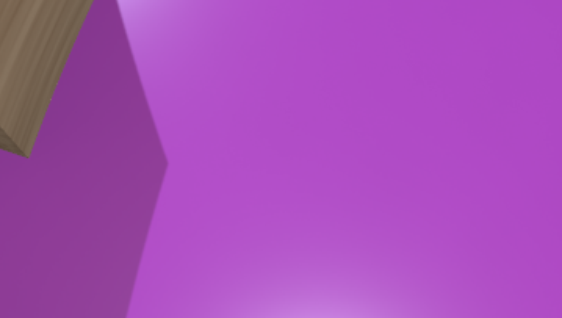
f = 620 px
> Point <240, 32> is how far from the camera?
About 15 centimeters.
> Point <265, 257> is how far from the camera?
About 14 centimeters.
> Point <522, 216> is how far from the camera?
About 14 centimeters.
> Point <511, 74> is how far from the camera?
About 16 centimeters.
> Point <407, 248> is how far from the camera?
About 14 centimeters.
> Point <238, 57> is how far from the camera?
About 15 centimeters.
